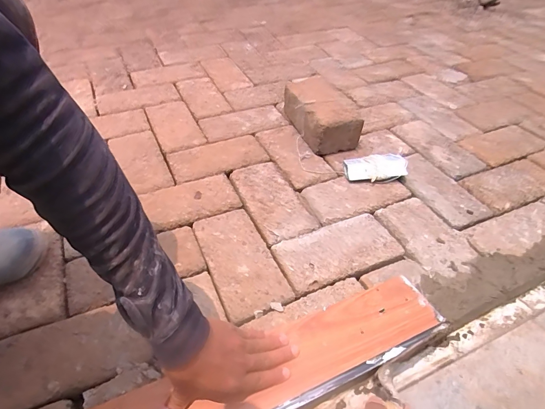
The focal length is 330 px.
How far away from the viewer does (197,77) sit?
0.98m

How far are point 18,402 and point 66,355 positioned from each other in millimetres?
67

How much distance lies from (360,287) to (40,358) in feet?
1.49

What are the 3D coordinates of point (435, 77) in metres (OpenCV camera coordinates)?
(0.491, -0.381, 1.049)

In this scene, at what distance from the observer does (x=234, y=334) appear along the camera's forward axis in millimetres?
370

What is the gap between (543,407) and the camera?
39.4 cm

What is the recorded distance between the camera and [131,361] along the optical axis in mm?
405

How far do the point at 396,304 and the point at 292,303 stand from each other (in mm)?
150

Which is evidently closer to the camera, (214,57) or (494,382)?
(494,382)

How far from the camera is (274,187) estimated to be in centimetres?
66.0

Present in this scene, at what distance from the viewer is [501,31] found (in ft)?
4.31

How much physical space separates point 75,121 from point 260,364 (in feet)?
1.03

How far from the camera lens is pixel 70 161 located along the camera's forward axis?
0.23m

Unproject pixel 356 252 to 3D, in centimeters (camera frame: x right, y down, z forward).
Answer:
(13.9, 8.1, 55.4)

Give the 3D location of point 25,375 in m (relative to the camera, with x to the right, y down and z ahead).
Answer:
(-0.309, 0.214, 0.382)

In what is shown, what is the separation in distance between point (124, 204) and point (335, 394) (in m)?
0.36

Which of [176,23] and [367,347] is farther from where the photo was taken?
[176,23]

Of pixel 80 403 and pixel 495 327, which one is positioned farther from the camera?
pixel 495 327

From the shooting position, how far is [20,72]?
0.673ft

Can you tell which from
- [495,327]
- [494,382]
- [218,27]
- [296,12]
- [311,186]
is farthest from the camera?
[296,12]

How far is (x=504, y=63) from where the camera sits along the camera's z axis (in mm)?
1128

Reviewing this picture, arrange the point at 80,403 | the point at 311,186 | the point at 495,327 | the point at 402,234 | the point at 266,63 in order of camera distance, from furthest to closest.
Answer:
the point at 266,63, the point at 311,186, the point at 402,234, the point at 495,327, the point at 80,403

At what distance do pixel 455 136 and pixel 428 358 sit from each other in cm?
55.6
